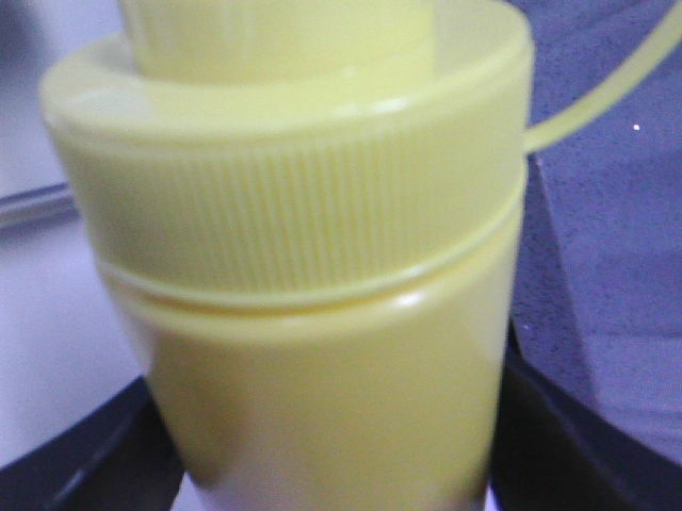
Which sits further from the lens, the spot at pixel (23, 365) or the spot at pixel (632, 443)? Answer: The spot at pixel (23, 365)
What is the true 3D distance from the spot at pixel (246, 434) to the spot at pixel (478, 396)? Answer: 3.8 centimetres
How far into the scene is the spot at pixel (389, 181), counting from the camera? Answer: 5.9 centimetres
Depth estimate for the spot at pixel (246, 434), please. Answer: 7.2 centimetres
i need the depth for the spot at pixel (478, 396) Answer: 8.6 centimetres
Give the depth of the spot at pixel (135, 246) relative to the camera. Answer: 6.3 centimetres
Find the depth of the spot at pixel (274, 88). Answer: 6.0 centimetres
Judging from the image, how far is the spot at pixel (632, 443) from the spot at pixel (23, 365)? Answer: 19.3 centimetres
